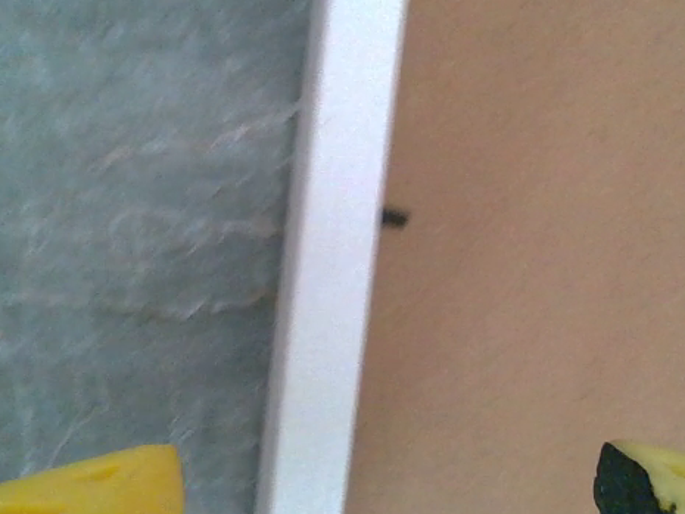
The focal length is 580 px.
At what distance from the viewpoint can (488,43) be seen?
15.1cm

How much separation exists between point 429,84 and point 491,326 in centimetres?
6.7

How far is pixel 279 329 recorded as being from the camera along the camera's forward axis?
154 millimetres

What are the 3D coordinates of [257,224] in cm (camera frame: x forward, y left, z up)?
(15.7, 2.3, 0.9)

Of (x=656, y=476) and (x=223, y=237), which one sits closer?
(x=656, y=476)

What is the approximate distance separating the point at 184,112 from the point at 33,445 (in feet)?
0.302

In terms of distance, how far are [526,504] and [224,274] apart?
11.0 cm

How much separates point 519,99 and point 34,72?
0.399 ft

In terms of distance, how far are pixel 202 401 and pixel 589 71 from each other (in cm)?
14.0

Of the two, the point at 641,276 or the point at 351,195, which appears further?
the point at 641,276

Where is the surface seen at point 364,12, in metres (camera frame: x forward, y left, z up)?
(0.133, -0.005, 0.056)

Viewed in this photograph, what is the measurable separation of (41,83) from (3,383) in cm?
7.4

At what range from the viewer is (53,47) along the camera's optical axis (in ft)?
0.468

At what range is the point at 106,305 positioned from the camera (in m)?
0.151

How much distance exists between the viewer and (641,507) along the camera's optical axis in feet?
0.245

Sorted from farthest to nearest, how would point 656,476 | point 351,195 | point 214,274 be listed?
point 214,274, point 351,195, point 656,476

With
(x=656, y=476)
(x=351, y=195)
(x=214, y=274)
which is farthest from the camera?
(x=214, y=274)

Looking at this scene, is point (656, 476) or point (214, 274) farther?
point (214, 274)

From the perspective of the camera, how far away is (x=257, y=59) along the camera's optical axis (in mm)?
153

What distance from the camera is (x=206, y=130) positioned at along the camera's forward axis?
0.498 ft

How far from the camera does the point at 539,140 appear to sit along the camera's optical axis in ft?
0.511

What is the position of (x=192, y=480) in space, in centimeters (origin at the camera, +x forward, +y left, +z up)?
(16.0, 4.1, -6.1)

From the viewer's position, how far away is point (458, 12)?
0.490ft
